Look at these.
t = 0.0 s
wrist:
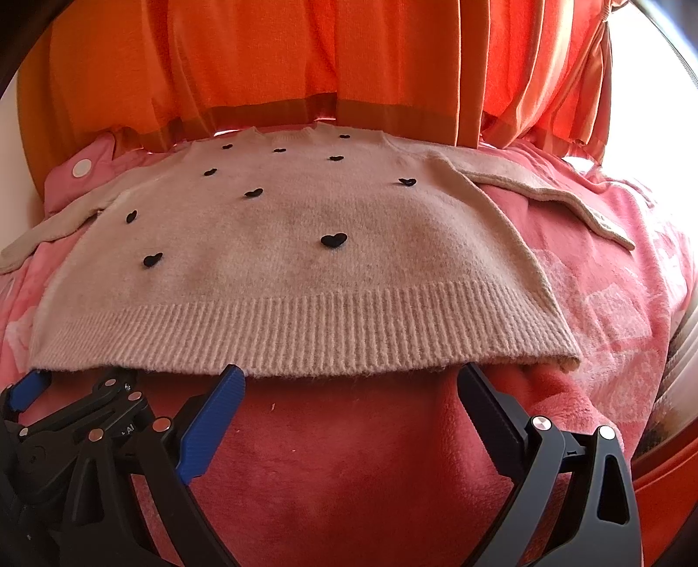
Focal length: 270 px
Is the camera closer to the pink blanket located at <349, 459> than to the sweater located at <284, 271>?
Yes
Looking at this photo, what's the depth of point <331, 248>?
7.9 inches
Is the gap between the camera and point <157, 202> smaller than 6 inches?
No
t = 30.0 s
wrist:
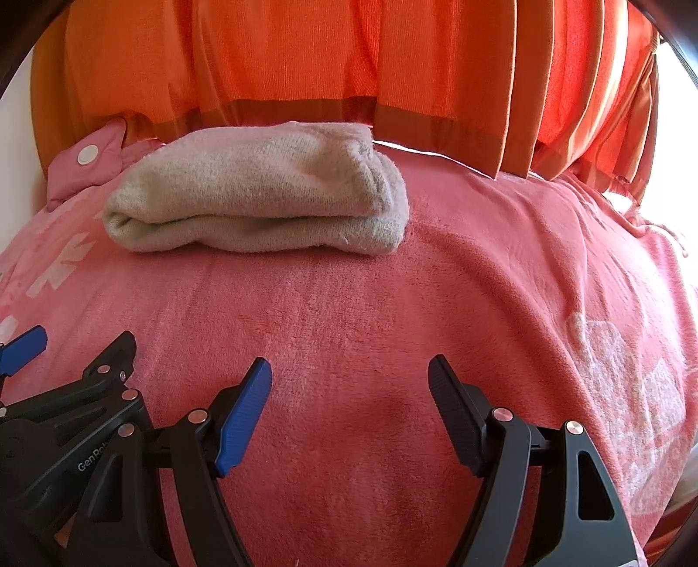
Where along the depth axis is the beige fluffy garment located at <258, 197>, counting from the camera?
6.8 inches
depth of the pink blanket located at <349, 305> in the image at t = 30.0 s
6.7 inches
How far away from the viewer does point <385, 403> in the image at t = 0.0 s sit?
5.7 inches
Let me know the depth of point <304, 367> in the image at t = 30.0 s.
5.5 inches
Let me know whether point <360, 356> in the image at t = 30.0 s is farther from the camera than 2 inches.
Yes
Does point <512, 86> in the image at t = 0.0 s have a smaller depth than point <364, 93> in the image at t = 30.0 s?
No
